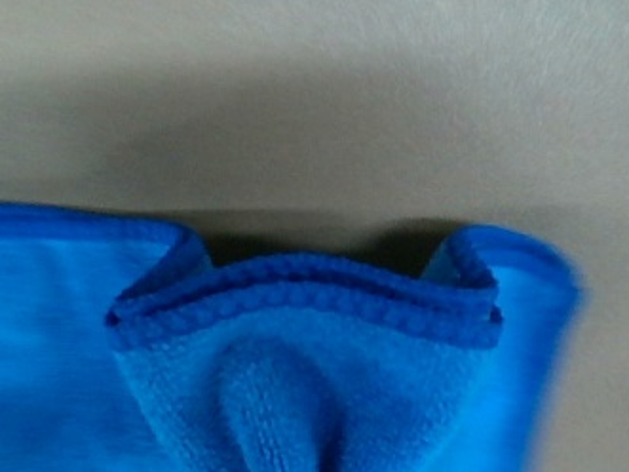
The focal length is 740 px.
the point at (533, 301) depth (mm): 189
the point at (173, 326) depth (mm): 146
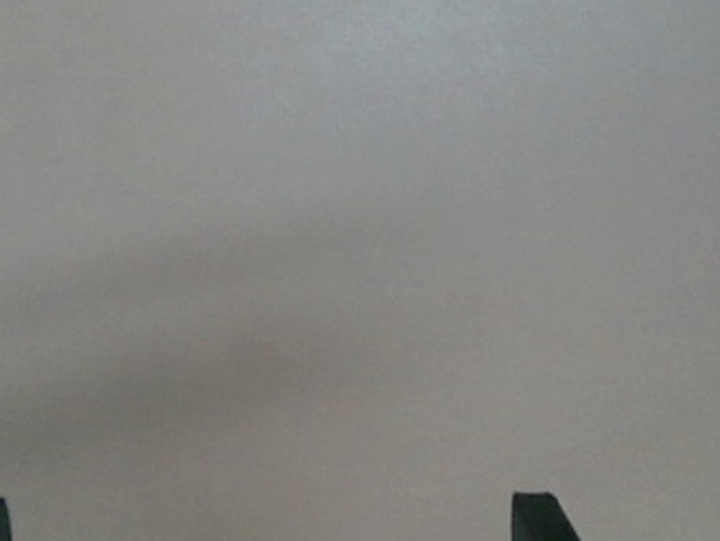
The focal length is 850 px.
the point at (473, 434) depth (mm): 656
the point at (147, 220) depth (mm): 618
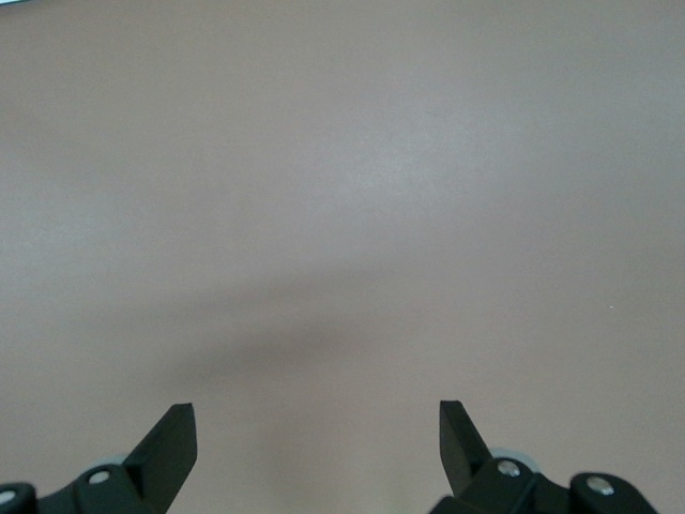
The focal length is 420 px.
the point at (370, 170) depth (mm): 611
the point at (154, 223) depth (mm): 622
